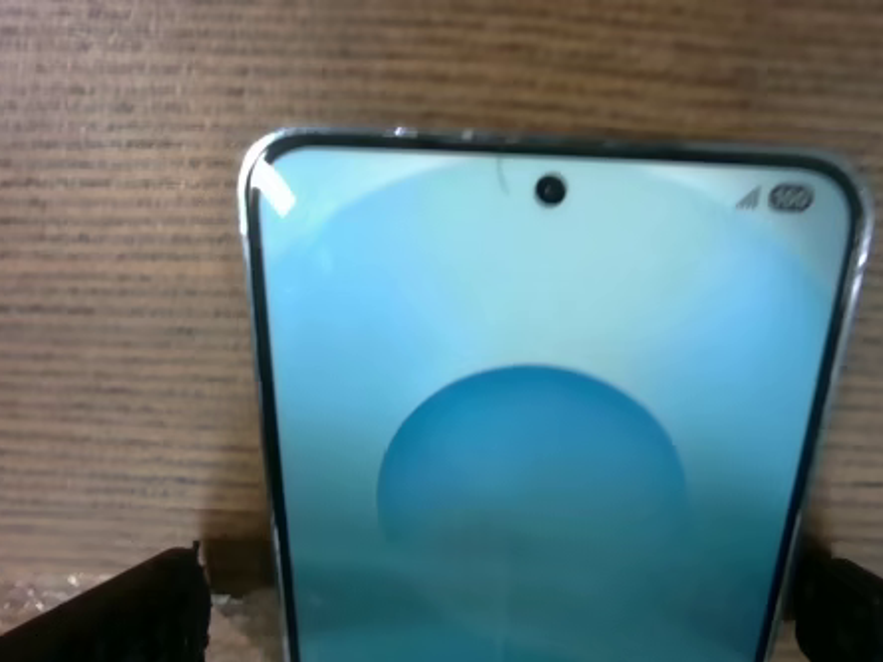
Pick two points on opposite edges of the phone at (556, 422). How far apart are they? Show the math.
True size ≈ 7.4 cm
Opposite edges: (263, 422), (818, 422)
Apparent size = 818 - 263 = 555 px
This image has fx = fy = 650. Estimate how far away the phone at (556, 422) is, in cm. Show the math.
Distance from the camera = focal length · true size / apparent size = 650 · 7.4 / 555 = 8.7 cm
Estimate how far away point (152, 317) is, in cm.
8.9
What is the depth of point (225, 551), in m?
0.10
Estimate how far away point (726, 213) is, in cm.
7.7
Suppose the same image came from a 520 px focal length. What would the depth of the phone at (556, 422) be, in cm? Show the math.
Distance from the camera = focal length · true size / apparent size = 520 · 7.4 / 555 = 6.9 cm
